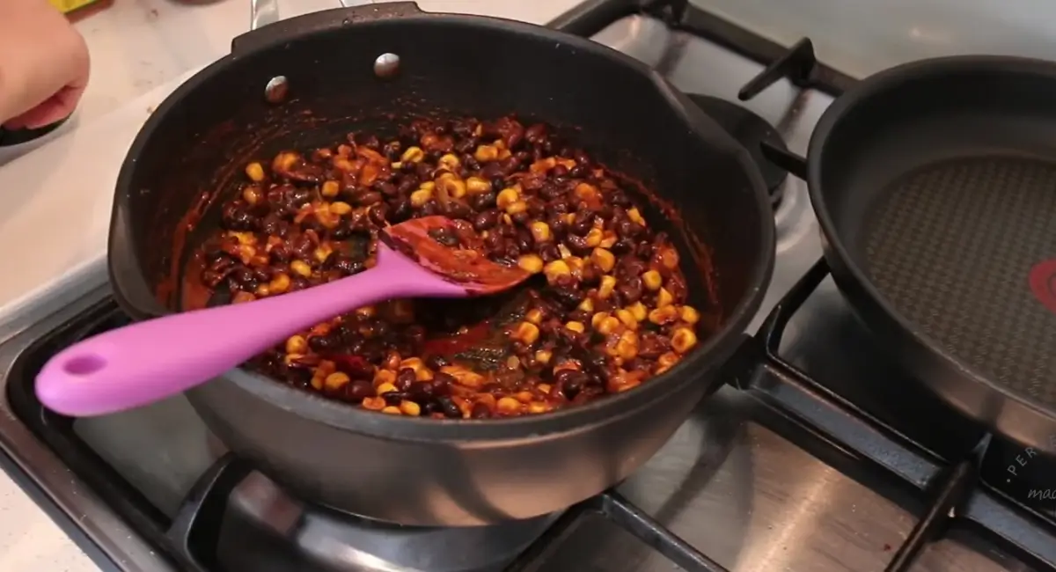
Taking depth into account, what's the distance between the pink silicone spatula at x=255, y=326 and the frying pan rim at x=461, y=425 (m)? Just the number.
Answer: 0.090
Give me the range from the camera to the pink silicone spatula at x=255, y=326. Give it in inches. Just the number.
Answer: 23.1
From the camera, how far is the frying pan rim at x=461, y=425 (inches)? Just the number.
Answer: 22.5
